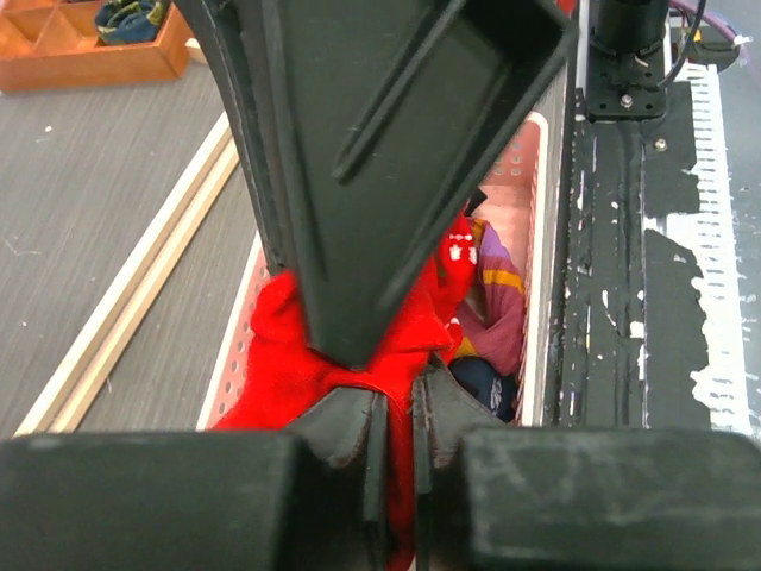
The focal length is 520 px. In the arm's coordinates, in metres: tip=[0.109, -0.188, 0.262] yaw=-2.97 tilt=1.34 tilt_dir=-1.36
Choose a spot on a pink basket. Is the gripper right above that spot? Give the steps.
Pink basket: at (511, 208)
Spot straight below the gripper: (400, 350)
Gap right in the image: about 0.050 m
Gap up in the image: about 0.213 m
Image right, in the arm's axes = (cos(yaw), sin(yaw)) = (cos(-2.97), sin(-2.97)) = (-0.985, -0.171)
Image up, in the arm's axes = (-sin(yaw), cos(yaw)) = (0.171, -0.985)
Move = gap right * image right + gap up * image up = 0.050 * (-0.985, -0.171) + 0.213 * (0.171, -0.985) = (-0.013, -0.218) m
Goal = tip + move = (0.109, -0.188) + (-0.013, -0.218) = (0.096, -0.406) m
Distance to move = sqrt((-0.013)^2 + (-0.218)^2) = 0.218 m
Lined up (within 0.02 m)? 0.218 >= 0.02, so no
